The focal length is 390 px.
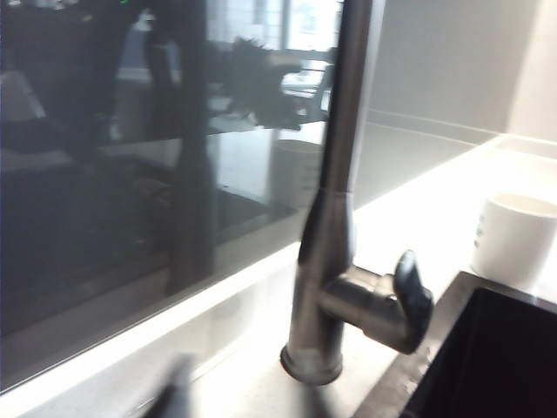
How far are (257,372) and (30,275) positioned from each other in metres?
0.17

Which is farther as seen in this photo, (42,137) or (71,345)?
(71,345)

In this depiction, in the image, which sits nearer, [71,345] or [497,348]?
[71,345]

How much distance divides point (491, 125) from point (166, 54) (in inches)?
42.36

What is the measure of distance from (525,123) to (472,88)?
0.60 meters

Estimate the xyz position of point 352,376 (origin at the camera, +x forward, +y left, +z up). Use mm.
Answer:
(301, -51, -126)

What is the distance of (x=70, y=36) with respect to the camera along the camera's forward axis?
173 millimetres

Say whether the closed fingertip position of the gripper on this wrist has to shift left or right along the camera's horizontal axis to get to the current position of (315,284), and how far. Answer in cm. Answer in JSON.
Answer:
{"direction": "right", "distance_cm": 2.9}

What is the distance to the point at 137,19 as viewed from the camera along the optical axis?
0.20 m

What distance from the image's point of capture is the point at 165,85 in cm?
21.9

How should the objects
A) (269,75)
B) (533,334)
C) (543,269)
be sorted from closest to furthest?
(269,75) → (533,334) → (543,269)

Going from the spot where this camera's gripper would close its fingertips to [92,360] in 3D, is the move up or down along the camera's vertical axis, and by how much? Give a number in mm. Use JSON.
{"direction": "down", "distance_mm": 45}

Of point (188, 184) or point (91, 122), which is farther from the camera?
point (188, 184)

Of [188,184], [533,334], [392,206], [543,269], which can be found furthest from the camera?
[392,206]

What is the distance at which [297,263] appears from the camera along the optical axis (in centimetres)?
27.9

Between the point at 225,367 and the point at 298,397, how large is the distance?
2.29 inches

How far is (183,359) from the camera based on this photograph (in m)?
0.27

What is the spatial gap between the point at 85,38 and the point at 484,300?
0.45 metres

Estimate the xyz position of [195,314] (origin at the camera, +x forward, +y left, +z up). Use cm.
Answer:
(27.2, 6.2, -7.2)

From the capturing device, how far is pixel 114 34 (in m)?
0.19

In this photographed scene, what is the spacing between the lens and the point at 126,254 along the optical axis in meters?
0.23

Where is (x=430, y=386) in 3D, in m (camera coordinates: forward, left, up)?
(0.346, -0.126, -0.154)

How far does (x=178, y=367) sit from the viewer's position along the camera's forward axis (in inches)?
10.59

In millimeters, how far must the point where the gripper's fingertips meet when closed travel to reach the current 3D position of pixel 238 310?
220

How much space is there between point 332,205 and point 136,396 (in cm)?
17.0

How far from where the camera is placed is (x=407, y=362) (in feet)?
1.04

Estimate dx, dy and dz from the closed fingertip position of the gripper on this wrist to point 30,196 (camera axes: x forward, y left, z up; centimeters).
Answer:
(8.3, 10.5, 4.4)
